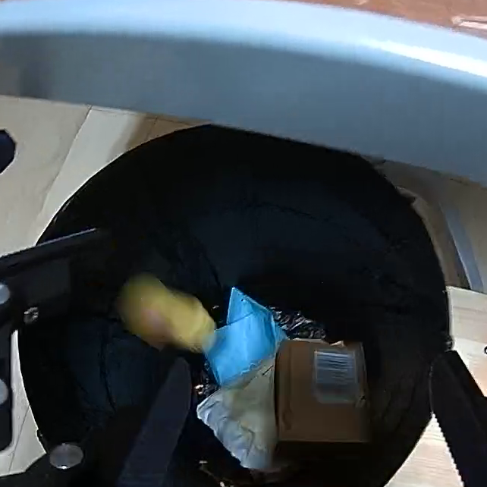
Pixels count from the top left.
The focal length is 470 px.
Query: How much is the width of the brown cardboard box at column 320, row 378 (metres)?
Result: Roughly 0.062 metres.
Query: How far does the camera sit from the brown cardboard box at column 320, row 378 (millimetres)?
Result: Roughly 318 millimetres.
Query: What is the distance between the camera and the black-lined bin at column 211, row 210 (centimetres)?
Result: Roughly 32.7 centimetres.
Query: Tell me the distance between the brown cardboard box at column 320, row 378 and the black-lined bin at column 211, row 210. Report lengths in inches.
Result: Roughly 5.6 inches.
